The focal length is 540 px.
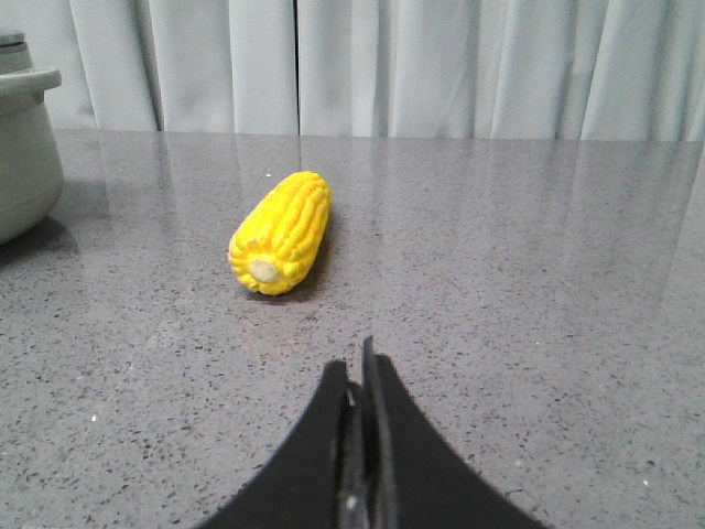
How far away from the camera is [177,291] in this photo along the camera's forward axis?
1.125 feet

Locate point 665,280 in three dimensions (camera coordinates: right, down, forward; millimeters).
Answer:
(210, 19, 363)

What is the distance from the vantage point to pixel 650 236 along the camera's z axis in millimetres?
434

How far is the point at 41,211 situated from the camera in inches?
15.71

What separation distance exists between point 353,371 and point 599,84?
73.4 centimetres

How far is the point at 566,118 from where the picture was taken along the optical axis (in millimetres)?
743

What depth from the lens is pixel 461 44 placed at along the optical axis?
2.297 feet

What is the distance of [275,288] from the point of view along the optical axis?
32.4cm

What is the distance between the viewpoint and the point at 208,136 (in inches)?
29.43

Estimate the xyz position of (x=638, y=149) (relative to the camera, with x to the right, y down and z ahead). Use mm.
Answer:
(370, -131, 699)

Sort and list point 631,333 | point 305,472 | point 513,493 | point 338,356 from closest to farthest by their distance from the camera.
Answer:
point 305,472 → point 513,493 → point 338,356 → point 631,333

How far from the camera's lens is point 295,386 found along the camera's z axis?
0.849 ft

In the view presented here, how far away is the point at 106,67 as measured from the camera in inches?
28.69

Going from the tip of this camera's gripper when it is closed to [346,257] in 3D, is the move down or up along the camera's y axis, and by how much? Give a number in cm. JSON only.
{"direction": "up", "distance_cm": 2.8}

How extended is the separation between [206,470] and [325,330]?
0.356 feet

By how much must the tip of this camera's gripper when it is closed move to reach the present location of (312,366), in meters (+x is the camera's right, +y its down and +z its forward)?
(-0.021, 0.026, 0.156)

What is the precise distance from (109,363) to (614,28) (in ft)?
2.280

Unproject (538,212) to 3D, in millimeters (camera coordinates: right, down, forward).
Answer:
(168, -35, 483)

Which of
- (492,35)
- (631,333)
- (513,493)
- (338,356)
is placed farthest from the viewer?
(492,35)

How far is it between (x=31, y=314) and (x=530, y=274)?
1.021 ft

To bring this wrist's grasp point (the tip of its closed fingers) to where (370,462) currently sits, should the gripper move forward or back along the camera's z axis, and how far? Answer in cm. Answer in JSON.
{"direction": "back", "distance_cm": 2.6}

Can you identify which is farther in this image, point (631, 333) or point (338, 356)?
point (631, 333)

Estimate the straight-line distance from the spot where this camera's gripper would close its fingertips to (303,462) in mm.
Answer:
42

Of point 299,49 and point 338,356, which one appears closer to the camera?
point 338,356

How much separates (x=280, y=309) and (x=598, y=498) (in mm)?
190

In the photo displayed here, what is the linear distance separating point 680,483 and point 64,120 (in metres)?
0.813
